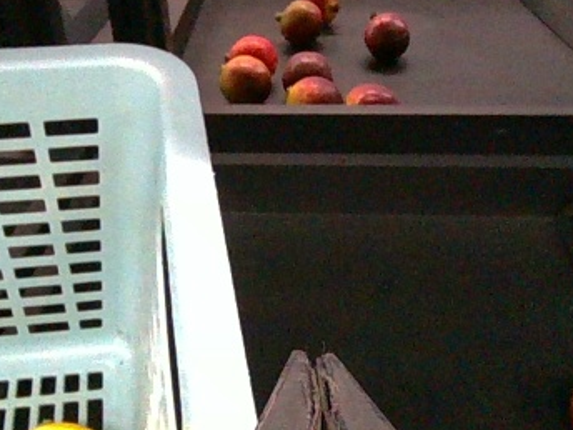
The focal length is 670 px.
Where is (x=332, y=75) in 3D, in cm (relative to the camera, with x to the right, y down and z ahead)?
(6.7, -20.5, 98.8)

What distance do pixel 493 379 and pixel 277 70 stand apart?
22.86 inches

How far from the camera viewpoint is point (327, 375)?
0.294ft

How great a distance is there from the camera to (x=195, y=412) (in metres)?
0.164

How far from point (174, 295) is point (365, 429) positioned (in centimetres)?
14.1

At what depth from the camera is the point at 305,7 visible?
3.421 feet

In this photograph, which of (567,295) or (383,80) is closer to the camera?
(567,295)

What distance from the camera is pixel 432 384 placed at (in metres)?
0.617

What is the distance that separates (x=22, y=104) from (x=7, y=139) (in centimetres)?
2.1

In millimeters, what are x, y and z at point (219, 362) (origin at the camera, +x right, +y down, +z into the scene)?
(-18, 40, 179)

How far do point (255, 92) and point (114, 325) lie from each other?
64.4cm

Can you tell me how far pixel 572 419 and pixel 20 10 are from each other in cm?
69.0

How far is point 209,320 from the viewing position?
19.0cm

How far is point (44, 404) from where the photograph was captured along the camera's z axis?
35.9 cm

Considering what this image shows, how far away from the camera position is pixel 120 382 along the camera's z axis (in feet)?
1.221

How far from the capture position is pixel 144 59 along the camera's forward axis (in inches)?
11.65

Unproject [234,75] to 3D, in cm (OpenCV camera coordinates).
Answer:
(-7.6, -20.1, 96.0)

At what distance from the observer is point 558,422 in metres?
0.588

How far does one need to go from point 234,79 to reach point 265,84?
0.156ft
